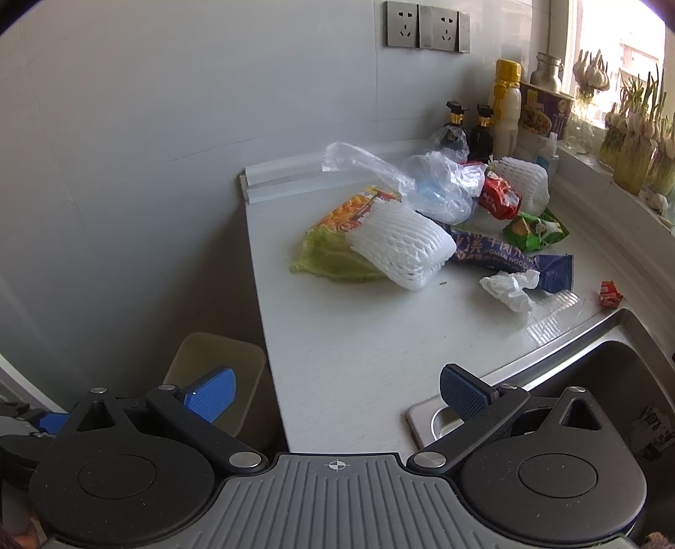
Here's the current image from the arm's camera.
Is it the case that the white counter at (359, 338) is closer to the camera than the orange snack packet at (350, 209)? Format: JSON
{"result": true}
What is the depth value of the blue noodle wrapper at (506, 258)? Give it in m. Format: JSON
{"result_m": 0.334}
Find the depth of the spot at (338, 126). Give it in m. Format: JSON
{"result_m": 0.482}
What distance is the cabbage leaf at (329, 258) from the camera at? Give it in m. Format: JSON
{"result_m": 0.378}
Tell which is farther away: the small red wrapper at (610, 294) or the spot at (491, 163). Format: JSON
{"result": "spot at (491, 163)"}
